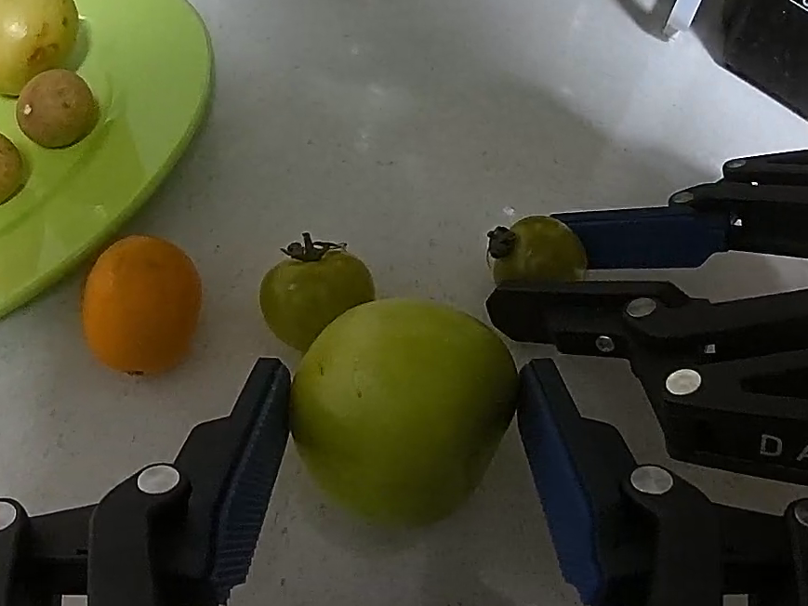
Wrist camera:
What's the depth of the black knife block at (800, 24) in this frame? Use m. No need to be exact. 0.27 metres
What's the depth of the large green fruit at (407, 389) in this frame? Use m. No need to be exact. 0.10 metres
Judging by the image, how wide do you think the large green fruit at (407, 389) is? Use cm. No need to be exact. 4 centimetres
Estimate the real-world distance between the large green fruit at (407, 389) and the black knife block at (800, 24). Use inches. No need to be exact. 13 inches
